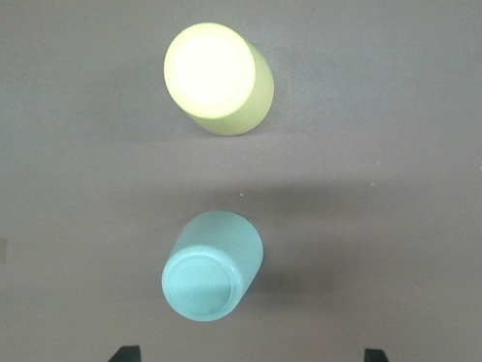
Locate a mint cup with one point.
=> x=212, y=267
